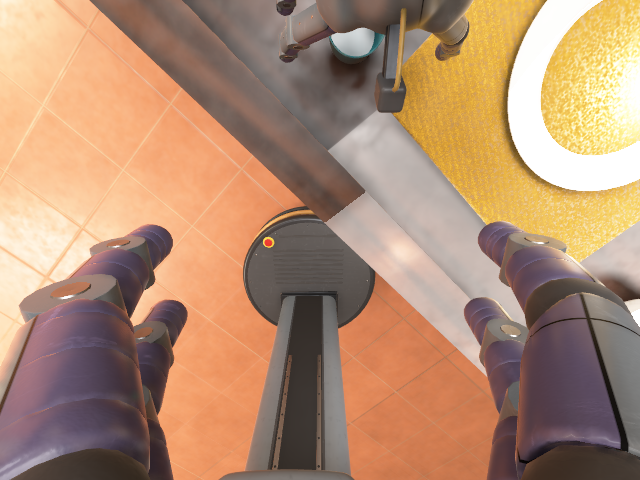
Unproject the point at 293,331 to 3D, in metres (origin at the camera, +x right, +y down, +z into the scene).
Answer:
(-0.096, 0.333, 1.022)

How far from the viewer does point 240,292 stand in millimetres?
1566

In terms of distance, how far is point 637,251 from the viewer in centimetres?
48.0

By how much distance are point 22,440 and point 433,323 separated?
0.545 meters

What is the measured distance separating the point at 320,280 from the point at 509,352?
1.139 meters

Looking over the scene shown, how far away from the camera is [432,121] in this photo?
0.399 metres

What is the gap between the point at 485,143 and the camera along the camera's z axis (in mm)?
409

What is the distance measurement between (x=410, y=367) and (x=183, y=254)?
1494 mm

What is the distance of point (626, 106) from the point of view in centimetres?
39.2

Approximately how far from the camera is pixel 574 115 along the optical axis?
39.6cm

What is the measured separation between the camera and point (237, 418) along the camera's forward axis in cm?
190.6

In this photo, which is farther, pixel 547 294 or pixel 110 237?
pixel 110 237

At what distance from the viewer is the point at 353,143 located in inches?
16.59

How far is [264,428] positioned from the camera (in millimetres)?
684

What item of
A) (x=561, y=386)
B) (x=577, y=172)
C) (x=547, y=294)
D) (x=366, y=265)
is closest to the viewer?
(x=561, y=386)

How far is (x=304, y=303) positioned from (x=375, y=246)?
79.5cm

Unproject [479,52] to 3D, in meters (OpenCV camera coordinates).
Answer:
(0.210, -0.247, 0.370)

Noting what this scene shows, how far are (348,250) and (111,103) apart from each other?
4.016 feet

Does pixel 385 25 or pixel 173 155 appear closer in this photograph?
pixel 385 25

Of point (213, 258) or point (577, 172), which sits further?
point (213, 258)

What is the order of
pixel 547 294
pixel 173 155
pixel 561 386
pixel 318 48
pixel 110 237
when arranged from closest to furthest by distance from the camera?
pixel 561 386
pixel 547 294
pixel 318 48
pixel 173 155
pixel 110 237

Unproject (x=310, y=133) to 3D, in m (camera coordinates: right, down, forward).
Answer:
(-0.014, -0.151, 0.399)

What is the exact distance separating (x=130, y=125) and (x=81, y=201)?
1.562ft
